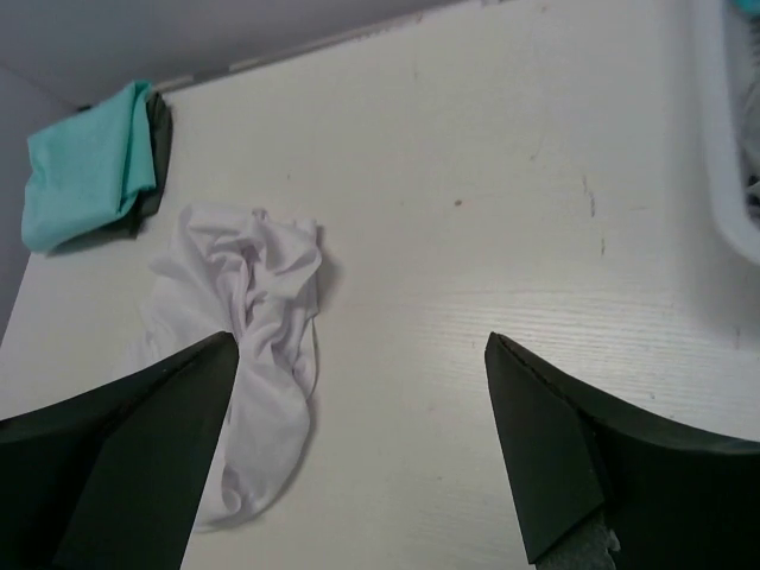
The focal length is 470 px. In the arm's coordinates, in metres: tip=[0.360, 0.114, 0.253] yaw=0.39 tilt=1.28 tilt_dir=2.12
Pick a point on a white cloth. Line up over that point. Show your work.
White cloth: at (235, 272)
Where the gripper would land: (514, 412)
Offset right in the image ≈ -0.255 m
Offset up in the image ≈ 0.143 m
Image right, in the arm's axes = (cos(yaw), sin(yaw)) = (cos(0.39), sin(0.39)) = (0.925, 0.380)
Image up, in the arm's axes = (-sin(yaw), cos(yaw)) = (-0.380, 0.925)
Move = offset right × image right + offset up × image up = -0.255 × (0.925, 0.380) + 0.143 × (-0.380, 0.925) = (-0.290, 0.035) m
New position = tip + move = (0.360, 0.114) + (-0.290, 0.035) = (0.070, 0.149) m
Length of the move = √((-0.290)² + 0.035²) = 0.292 m
Lined up before the move (within 0.02 m)? 0.292 ≥ 0.02, so no
